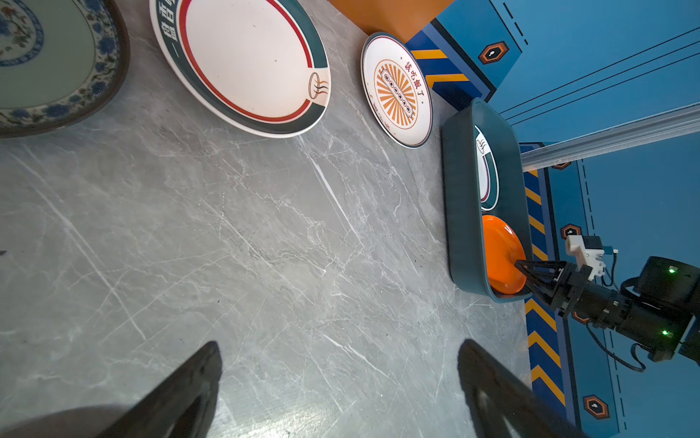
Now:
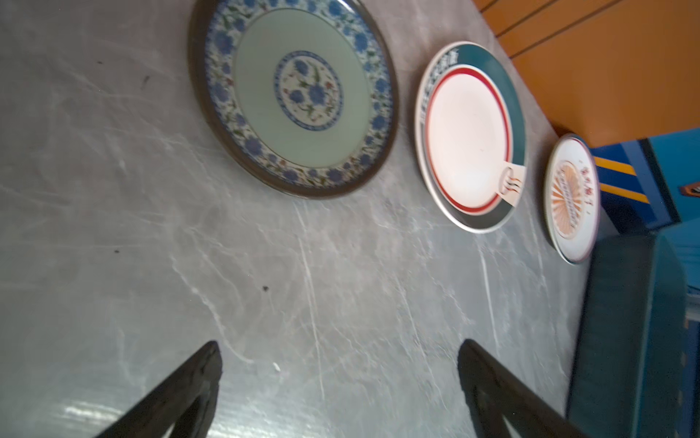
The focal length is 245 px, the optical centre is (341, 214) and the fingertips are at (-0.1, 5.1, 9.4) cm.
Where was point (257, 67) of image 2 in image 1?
out of view
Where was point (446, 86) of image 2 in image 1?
out of view
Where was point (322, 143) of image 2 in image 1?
[26, 80]
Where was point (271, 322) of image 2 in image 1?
[28, 285]
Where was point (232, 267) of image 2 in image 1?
out of view
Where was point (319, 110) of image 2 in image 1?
[5, 41]
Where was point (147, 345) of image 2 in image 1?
out of view
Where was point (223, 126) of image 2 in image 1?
out of view
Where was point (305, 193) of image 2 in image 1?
[5, 133]
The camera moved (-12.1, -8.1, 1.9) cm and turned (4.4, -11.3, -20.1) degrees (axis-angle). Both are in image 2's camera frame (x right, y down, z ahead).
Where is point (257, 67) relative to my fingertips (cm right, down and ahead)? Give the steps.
Same point in image 1: out of view, so can't triangulate
Depth ≈ 16.8 cm
Right of the camera ≈ -5.7 cm
Down from the camera ≈ -9.4 cm
Offset = (right, down, depth) − fingertips = (-5.7, -9.4, 16.8) − (-0.1, 5.1, 9.4) = (-5.6, -14.5, 7.4) cm
Is that point where the fingertips would close? no
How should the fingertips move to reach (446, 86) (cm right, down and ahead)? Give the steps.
Same point in image 1: out of view, so can't triangulate
Depth ≈ 24.9 cm
Right of the camera ≈ 10.7 cm
Down from the camera ≈ -12.2 cm
Offset = (right, down, depth) − fingertips = (10.7, -12.2, 24.9) − (-0.1, 5.1, 9.4) = (10.8, -17.3, 15.5) cm
Is that point where the fingertips would close? no
